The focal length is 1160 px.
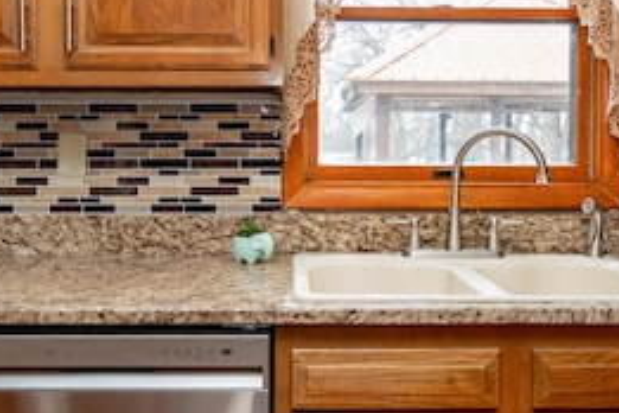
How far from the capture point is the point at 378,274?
263 cm

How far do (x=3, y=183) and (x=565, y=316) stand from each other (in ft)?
4.67

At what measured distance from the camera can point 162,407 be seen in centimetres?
201

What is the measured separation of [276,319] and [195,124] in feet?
2.91

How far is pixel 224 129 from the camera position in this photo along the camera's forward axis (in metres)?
2.78

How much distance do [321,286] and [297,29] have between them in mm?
603

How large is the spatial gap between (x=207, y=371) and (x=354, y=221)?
0.84 metres

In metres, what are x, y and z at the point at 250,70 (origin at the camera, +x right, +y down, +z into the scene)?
(-0.12, -0.28, 2.45)

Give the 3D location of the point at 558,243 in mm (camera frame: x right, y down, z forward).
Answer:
(600, 89, 2791)

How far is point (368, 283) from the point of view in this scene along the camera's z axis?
264 cm

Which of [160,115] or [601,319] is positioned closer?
[601,319]

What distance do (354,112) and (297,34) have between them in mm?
252

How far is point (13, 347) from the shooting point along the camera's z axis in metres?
2.02

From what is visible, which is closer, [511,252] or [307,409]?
[307,409]

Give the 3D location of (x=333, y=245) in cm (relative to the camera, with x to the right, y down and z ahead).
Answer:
(6, 9, 278)

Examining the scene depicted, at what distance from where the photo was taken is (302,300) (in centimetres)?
207

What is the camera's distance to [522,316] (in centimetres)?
202

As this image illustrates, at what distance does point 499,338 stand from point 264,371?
1.39 feet

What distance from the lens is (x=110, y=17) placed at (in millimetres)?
2451

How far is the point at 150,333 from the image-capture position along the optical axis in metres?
2.02

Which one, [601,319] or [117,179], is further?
[117,179]
